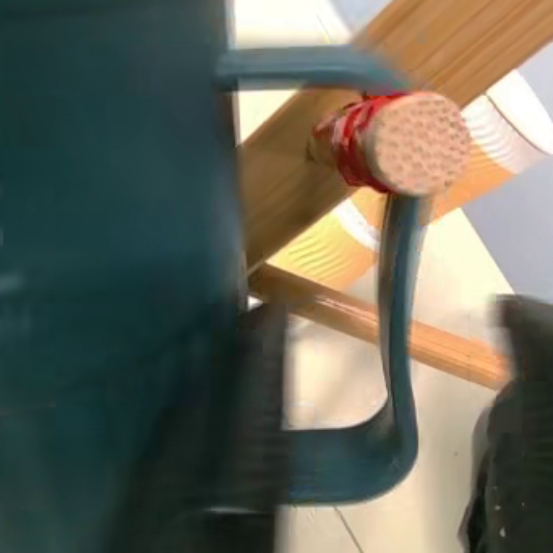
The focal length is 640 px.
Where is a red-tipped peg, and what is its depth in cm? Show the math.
Location: (407, 145)
Edges: (391, 94), (391, 193)
Apparent span = 193 - 94 = 99 px
Physical span ≈ 1.2 cm
Depth = focal length · physical span / apparent span = 640 · 1.2 / 99 = 7.8 cm
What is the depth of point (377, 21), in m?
0.124
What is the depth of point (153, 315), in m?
0.078
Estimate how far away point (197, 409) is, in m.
0.070
